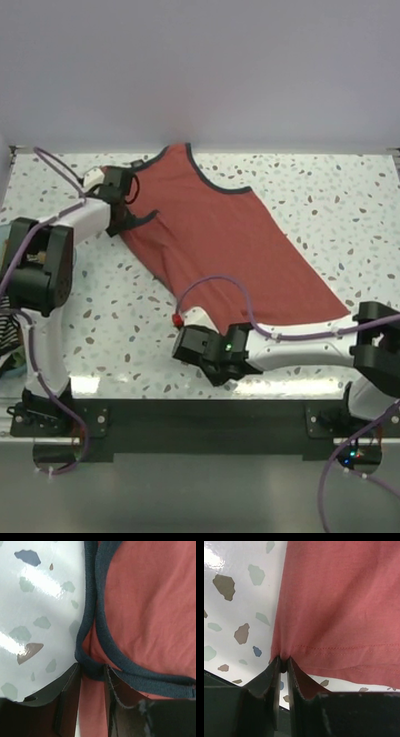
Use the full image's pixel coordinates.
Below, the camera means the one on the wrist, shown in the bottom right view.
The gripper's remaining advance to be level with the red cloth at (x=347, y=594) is 2.6 cm.
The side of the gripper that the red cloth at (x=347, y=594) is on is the right.
